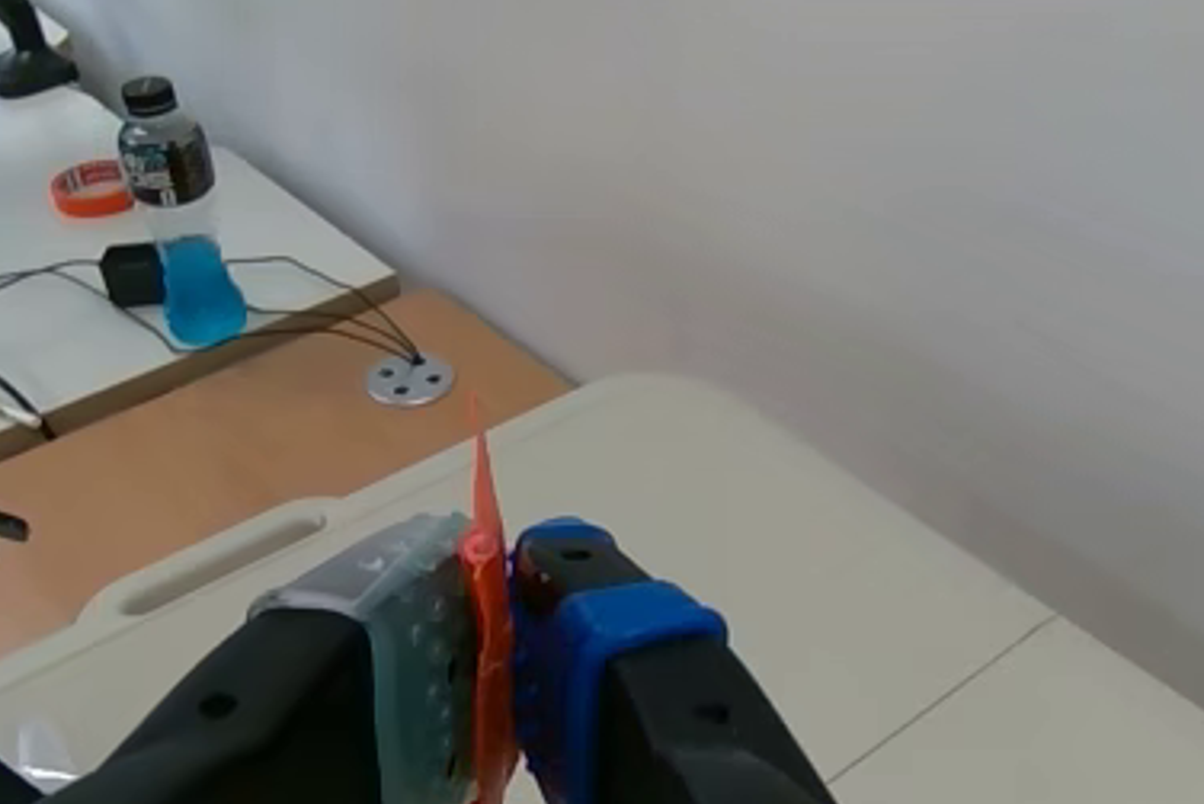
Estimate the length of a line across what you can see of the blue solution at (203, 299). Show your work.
True span: about 9.0 cm
Edge pixels: (197, 240), (208, 345)
Span in the image = sqrt((208 - 197)^2 + (345 - 240)^2) = 106 px
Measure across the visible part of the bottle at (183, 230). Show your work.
True span: about 22.6 cm
Edge pixels: (145, 77), (212, 344)
Span in the image = sqrt((212 - 145)^2 + (344 - 77)^2) = 275 px
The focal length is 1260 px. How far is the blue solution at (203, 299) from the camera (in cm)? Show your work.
Depth = focal length * true span / span in the image = 1260 * 9.0 / 106 = 107.0 cm
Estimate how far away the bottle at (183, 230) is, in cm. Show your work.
Depth = focal length * true span / span in the image = 1260 * 22.6 / 275 = 103.5 cm
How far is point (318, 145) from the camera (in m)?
1.242
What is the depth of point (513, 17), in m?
0.902
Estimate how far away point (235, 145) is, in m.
1.401
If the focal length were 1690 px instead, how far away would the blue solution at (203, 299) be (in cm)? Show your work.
Depth = focal length * true span / span in the image = 1690 * 9.0 / 106 = 143.5 cm
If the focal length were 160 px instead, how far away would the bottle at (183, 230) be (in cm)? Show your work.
Depth = focal length * true span / span in the image = 160 * 22.6 / 275 = 13.1 cm
